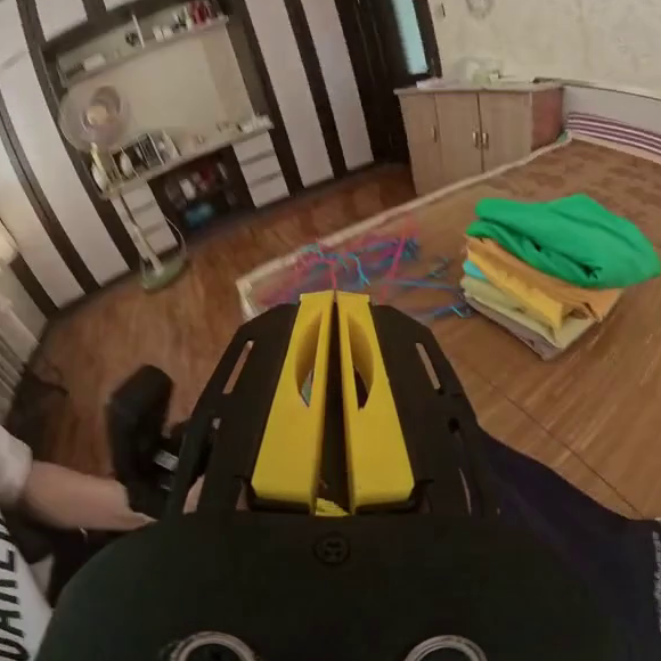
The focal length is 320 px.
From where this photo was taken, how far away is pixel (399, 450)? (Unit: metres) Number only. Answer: 0.07
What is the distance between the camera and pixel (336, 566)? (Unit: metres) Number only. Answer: 0.05
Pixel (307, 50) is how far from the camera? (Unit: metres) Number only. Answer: 2.14
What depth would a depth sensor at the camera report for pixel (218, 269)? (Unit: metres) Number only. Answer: 2.29
